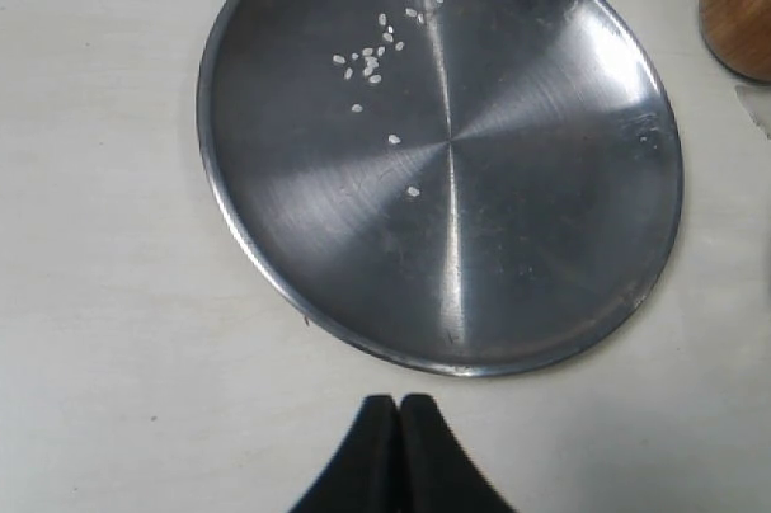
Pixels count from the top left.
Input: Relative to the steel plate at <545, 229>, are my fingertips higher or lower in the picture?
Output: lower
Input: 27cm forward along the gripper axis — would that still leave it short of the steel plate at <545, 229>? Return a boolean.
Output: false
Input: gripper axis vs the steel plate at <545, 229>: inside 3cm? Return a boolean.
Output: false
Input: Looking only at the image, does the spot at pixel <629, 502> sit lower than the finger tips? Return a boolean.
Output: true
